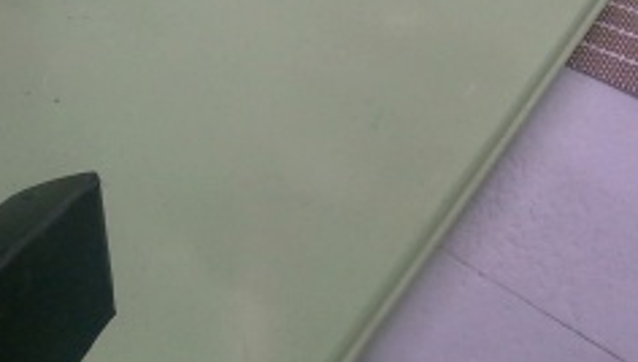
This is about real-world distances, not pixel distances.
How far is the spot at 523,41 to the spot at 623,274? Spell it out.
Nine centimetres.
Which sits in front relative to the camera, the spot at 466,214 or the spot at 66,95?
The spot at 466,214.
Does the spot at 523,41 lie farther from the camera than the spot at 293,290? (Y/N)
Y.
